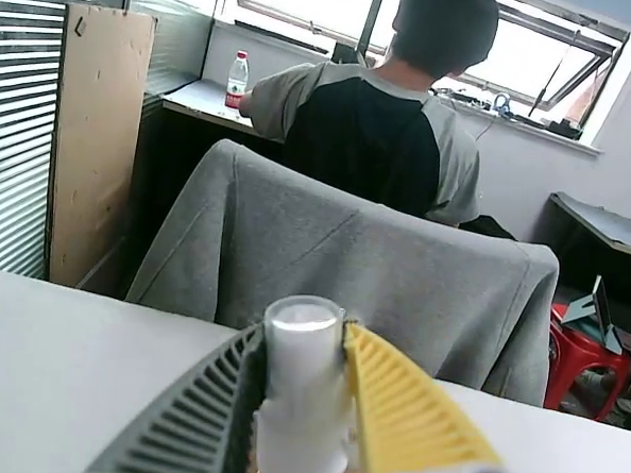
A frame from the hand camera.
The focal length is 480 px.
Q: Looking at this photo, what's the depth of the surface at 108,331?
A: 51.7 cm
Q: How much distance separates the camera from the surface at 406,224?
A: 55.9 cm
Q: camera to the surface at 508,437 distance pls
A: 54.2 cm
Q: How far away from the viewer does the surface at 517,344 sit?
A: 64.4 cm
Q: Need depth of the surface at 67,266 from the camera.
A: 116.9 cm
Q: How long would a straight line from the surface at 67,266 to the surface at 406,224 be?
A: 93.5 cm
